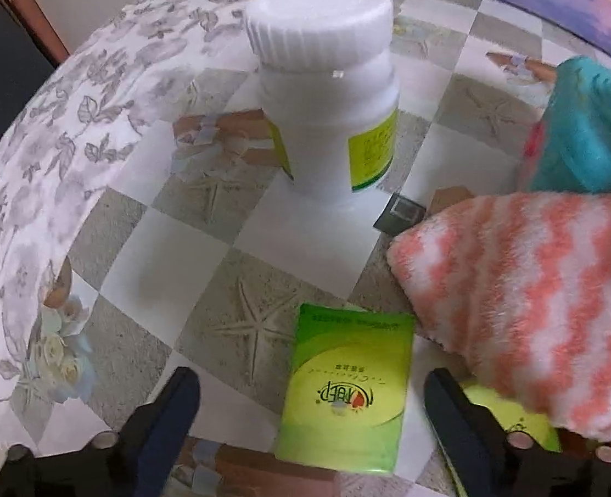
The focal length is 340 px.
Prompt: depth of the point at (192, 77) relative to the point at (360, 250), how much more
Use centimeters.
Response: Roughly 7.9 cm farther from the camera.

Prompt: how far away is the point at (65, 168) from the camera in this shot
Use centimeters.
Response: Looks like 23.2 cm.

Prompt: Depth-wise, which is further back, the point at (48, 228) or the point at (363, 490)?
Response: Probably the point at (48, 228).

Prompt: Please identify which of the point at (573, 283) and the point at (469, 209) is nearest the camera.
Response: The nearer one is the point at (573, 283).

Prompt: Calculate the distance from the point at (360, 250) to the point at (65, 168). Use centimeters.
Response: My estimate is 25.6 cm.

